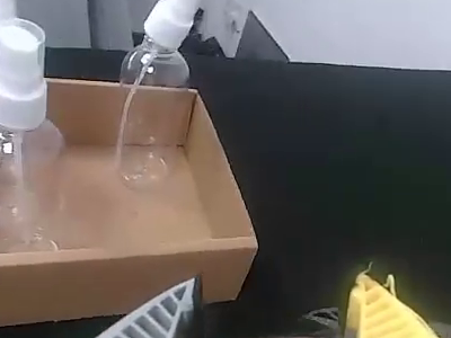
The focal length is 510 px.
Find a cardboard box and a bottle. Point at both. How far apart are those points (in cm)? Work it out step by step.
Cardboard box: pixel (167, 223), depth ≈ 35.8 cm
Bottle: pixel (155, 63), depth ≈ 34.1 cm
Difference in the image plane ≈ 10.7 cm
Depth difference = 35.8 − 34.1 = 1.7 cm
Distance = √(difference in the image plane² + depth difference²) = √(10.7² + 1.7²) = 10.8 cm
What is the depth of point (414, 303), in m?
0.358
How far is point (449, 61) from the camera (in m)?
0.850
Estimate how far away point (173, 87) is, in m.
0.361
